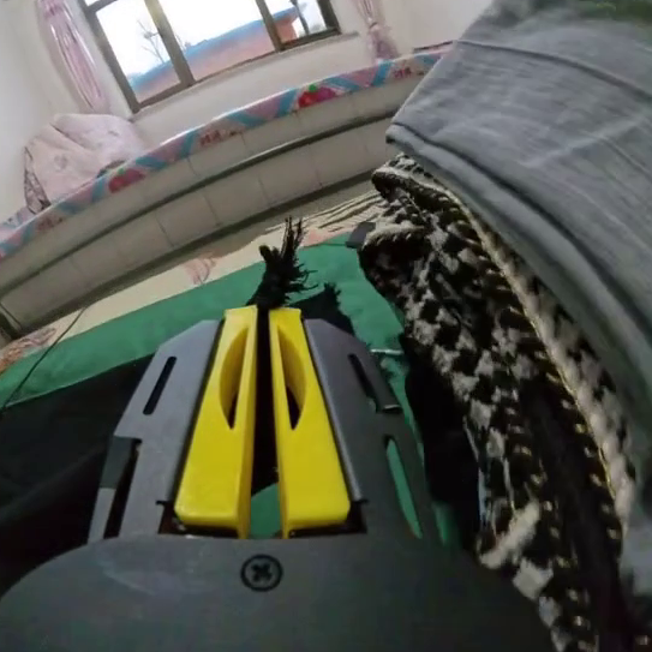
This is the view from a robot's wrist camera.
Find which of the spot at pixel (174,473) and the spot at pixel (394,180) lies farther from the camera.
the spot at pixel (394,180)
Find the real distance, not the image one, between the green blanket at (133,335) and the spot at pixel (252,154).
roughly 840 millimeters
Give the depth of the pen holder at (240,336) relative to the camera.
not in this picture
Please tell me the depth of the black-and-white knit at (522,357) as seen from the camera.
roughly 156 millimeters
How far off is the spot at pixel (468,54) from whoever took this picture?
roughly 209 millimeters
